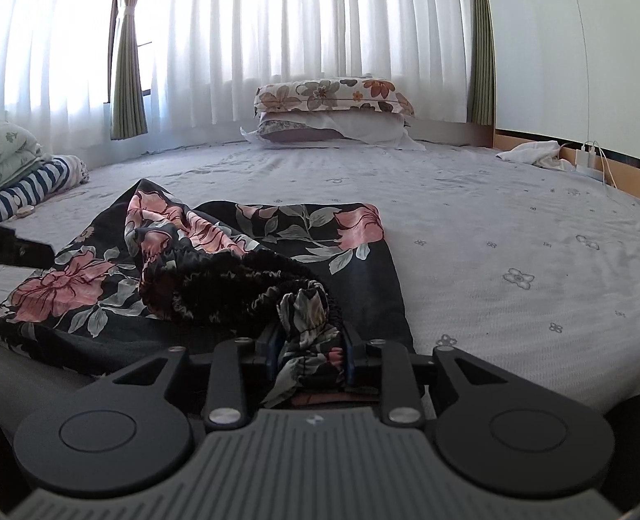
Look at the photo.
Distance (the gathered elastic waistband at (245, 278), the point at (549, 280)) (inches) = 9.2
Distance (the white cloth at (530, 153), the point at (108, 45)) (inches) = 96.7
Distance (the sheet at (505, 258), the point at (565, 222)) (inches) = 8.5
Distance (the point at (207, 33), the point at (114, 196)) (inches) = 60.2
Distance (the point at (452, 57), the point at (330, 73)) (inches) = 31.4
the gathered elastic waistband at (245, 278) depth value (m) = 0.135
